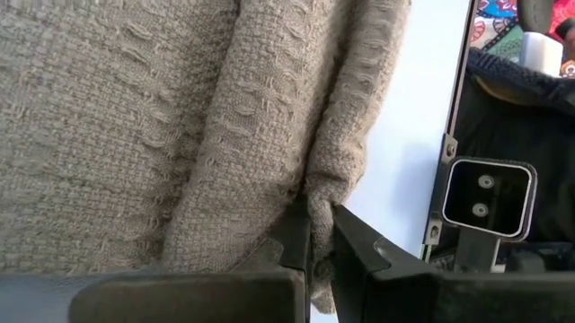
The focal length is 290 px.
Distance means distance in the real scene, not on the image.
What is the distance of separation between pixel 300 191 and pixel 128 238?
1.95 inches

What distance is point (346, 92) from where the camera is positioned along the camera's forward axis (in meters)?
0.088

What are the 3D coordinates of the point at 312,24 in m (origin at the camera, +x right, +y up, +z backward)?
(0.006, 0.038, -0.078)

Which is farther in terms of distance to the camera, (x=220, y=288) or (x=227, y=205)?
(x=227, y=205)

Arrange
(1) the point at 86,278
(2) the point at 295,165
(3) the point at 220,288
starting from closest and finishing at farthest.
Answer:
1. (3) the point at 220,288
2. (1) the point at 86,278
3. (2) the point at 295,165

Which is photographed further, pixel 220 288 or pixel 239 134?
pixel 239 134

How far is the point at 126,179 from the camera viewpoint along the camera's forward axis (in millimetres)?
60

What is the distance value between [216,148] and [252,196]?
17mm

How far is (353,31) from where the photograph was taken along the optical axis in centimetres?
9.2

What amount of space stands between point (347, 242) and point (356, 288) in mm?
11

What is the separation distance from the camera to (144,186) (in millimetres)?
63

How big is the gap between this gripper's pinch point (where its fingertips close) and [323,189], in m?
0.024

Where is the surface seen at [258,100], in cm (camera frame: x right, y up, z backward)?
(-0.8, 1.6, -7.1)

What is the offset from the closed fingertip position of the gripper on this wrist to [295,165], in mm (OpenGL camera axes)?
(-9, 19, 24)

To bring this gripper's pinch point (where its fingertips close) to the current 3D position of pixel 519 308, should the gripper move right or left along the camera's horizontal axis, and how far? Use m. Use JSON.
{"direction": "right", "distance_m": 0.019}

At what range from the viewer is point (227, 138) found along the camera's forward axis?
69mm

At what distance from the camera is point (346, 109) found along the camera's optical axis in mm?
88

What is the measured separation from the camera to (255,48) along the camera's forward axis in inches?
2.72

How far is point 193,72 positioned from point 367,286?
60 mm

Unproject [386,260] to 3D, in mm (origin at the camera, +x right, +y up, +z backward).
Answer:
(21, -21, -63)

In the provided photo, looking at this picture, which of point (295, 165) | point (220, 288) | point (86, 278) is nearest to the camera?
point (220, 288)

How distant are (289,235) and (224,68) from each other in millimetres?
45

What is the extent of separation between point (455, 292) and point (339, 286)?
0.047m

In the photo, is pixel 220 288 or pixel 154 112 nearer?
pixel 220 288

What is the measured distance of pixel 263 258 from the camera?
0.209 ft

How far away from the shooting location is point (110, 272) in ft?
0.204
